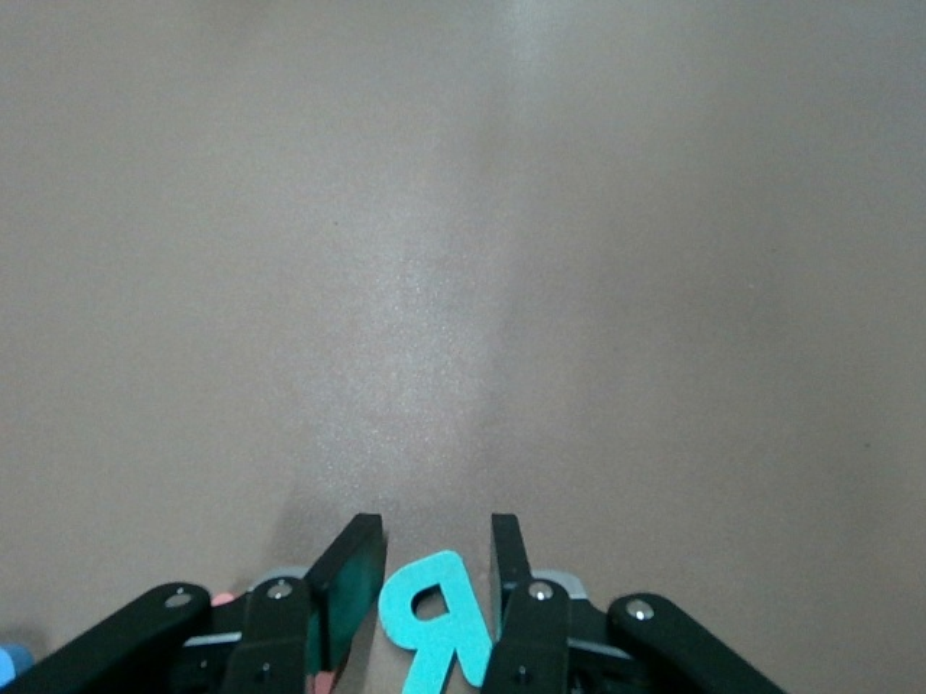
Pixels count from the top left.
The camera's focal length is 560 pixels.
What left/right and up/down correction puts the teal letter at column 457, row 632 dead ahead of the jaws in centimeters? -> 0.8 cm to the right / 0.8 cm down
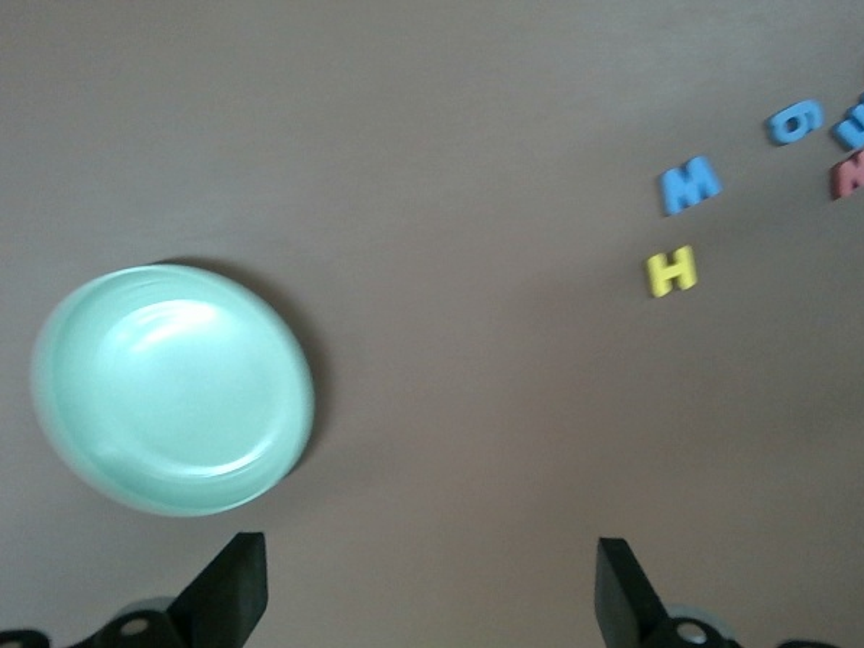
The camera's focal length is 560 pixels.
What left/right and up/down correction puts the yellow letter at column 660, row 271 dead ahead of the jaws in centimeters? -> 15.7 cm to the right / 10.1 cm up
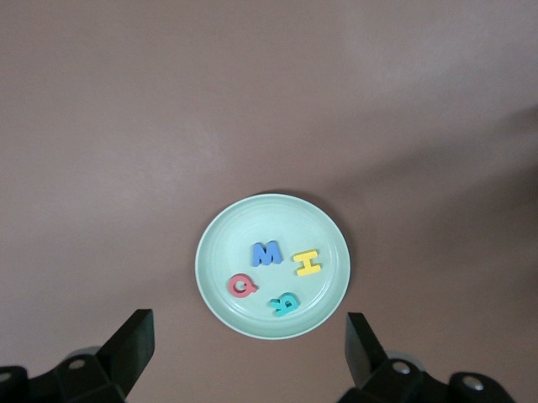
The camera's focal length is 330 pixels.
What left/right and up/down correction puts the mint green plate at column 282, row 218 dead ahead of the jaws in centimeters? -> 2.5 cm to the right / 2.1 cm up
